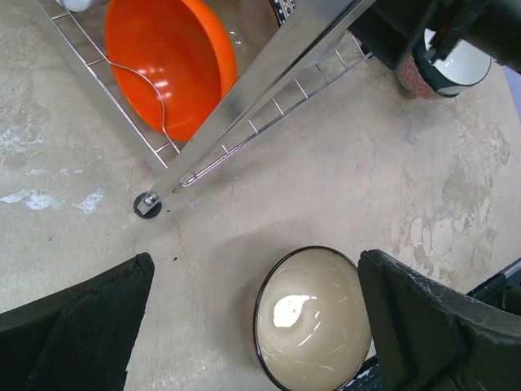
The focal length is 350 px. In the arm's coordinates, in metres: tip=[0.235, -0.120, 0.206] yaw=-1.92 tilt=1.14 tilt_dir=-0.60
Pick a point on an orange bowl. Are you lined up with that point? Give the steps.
Orange bowl: pixel (166, 34)
Where the gripper would land if it went straight down: (164, 273)
Error right in the picture ≈ -0.033 m
Error up in the picture ≈ 0.172 m
Picture right, in the arm's axes = (cos(yaw), sin(yaw)) = (cos(-1.92), sin(-1.92)) = (-0.342, -0.940)
Picture up, in the arm's axes = (-sin(yaw), cos(yaw)) = (0.940, -0.342)
Move = error right × picture right + error up × picture up = -0.033 × (-0.342, -0.940) + 0.172 × (0.940, -0.342) = (0.173, -0.028) m
Goal = tip + move = (0.235, -0.120) + (0.173, -0.028) = (0.408, -0.148) m
Length of the move = √(0.173² + (-0.028)²) = 0.175 m
Lined up (within 0.02 m)? 0.175 ≥ 0.02, so no
